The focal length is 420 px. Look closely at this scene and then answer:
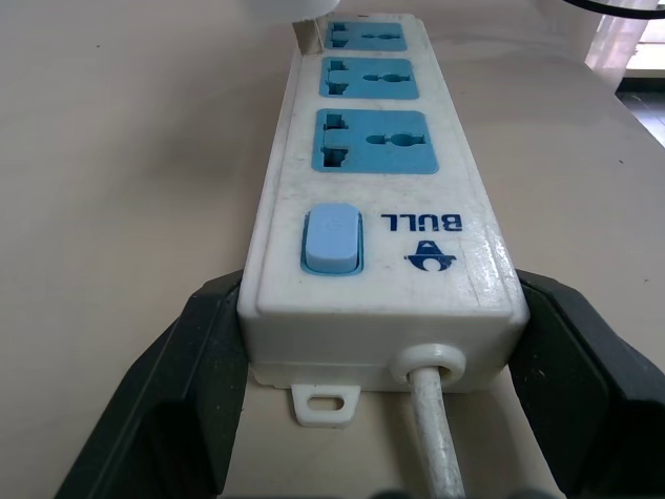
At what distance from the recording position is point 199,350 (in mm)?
66

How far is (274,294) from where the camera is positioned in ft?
0.263

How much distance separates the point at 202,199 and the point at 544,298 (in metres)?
0.117

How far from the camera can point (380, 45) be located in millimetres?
167

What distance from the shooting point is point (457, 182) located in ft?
0.345

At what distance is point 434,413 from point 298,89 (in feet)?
0.357

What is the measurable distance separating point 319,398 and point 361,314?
3.1 cm

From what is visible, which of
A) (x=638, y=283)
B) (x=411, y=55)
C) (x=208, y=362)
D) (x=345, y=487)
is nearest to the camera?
(x=208, y=362)

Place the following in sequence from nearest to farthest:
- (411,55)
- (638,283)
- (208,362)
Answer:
(208,362)
(638,283)
(411,55)

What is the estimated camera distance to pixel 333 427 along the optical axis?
0.096 meters

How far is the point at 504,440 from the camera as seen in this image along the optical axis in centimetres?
9.4

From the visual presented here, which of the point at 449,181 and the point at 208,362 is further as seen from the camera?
the point at 449,181

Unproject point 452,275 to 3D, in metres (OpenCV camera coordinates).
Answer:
(0.024, 0.005, 0.084)

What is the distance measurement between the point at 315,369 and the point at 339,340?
0.012 metres

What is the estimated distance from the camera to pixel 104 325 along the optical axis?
11.3cm

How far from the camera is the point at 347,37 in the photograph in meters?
0.171

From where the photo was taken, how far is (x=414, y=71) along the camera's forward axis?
5.91 inches

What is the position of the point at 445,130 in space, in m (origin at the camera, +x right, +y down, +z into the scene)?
(0.034, -0.035, 0.123)

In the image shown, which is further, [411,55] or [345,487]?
[411,55]

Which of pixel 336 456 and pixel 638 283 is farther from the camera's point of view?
pixel 638 283

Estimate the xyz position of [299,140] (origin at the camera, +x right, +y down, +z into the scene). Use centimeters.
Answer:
(-0.9, -3.1, 11.8)

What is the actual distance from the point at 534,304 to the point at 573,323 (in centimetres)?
1.1
